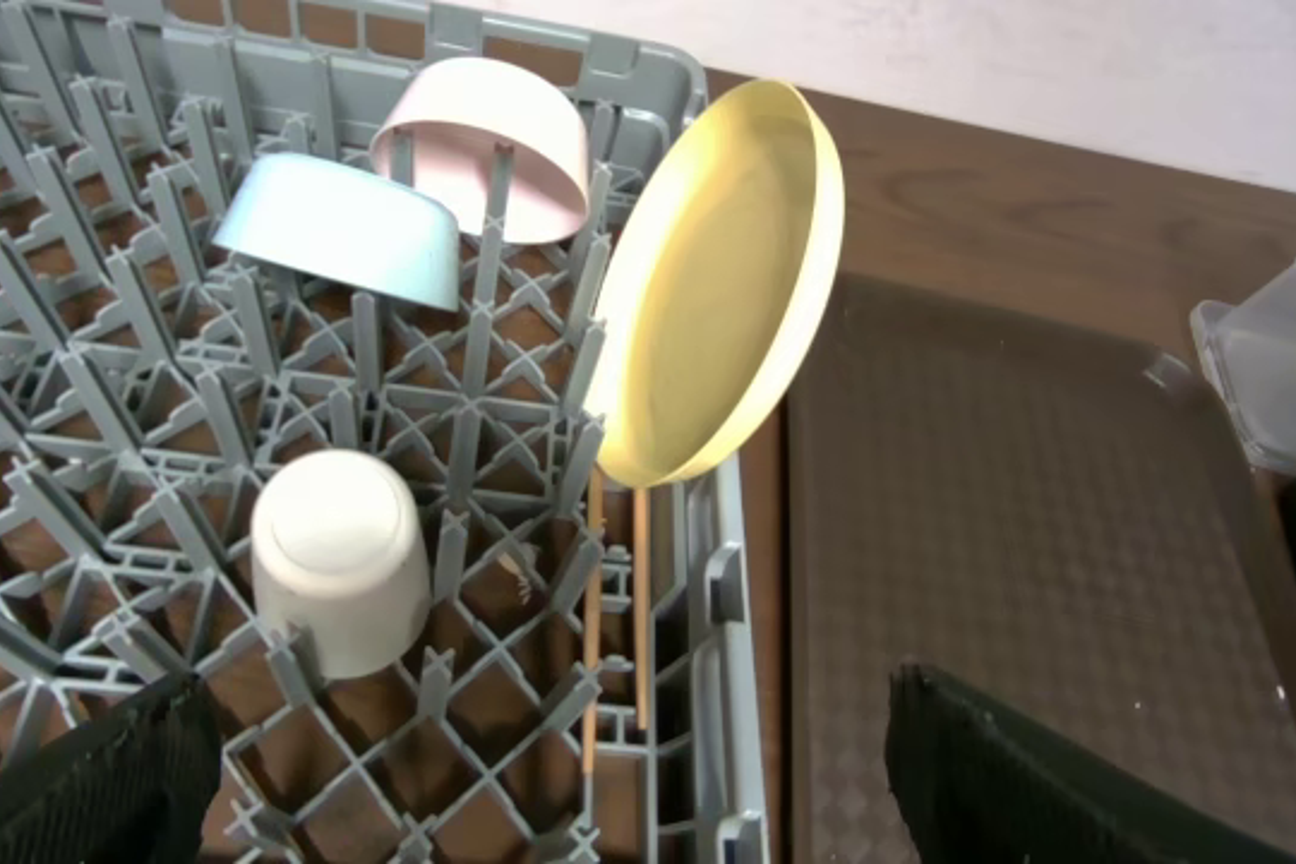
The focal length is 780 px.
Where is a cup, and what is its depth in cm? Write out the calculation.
Pixel: (342, 565)
Opposite edges: (252, 569), (424, 560)
Apparent span = √((424 - 252)² + (569 - 560)²) = 172 px
True span ≈ 6.0 cm
Depth = focal length · true span / apparent span = 780 · 6.0 / 172 = 27.2 cm
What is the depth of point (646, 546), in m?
0.38
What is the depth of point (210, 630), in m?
0.35
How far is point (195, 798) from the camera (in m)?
0.10
